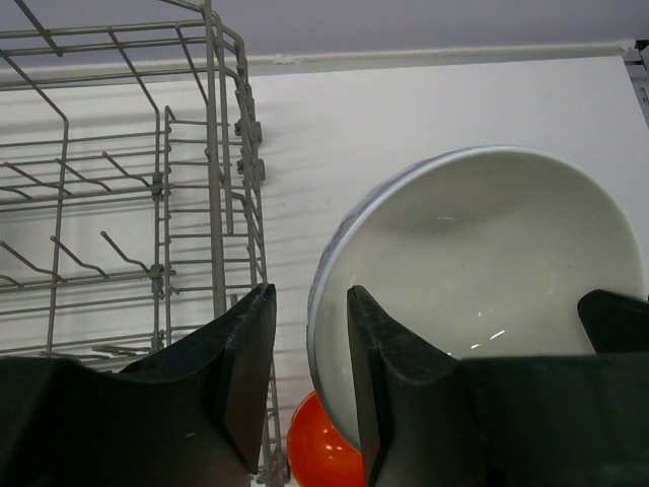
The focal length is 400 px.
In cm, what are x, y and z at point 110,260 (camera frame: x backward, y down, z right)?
(-43.5, 1.2, -24.0)

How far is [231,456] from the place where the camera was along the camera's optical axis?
87 millimetres

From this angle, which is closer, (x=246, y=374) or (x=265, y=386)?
(x=246, y=374)

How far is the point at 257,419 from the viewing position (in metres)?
0.115

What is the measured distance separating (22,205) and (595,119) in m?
0.735

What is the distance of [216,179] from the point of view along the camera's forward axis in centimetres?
25.1

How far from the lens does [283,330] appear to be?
0.443 meters

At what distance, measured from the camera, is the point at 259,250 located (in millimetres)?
458

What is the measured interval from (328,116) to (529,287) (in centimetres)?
41.4

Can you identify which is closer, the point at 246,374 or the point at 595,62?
the point at 246,374

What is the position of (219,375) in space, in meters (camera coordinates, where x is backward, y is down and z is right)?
(-0.078, 0.025, -0.021)

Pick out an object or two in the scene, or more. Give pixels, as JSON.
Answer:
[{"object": "grey wire dish rack", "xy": [212, 152]}]

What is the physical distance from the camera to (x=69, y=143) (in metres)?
0.474

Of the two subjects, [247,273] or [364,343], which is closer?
[364,343]

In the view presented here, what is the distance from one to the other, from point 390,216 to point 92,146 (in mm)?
458

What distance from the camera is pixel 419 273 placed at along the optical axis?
17.3cm

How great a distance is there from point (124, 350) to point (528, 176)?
0.414 metres

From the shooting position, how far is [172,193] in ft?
1.503
